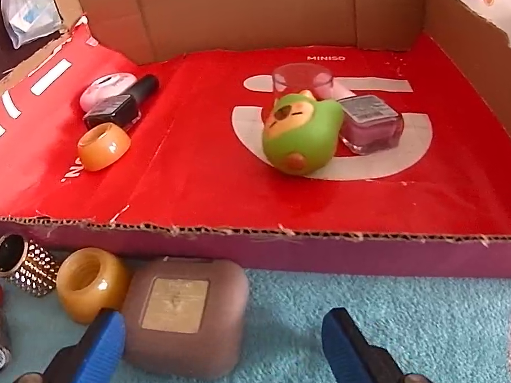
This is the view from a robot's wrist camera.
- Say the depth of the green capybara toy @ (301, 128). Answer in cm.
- 15.7 centimetres
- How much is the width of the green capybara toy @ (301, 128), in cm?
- 3.8 centimetres
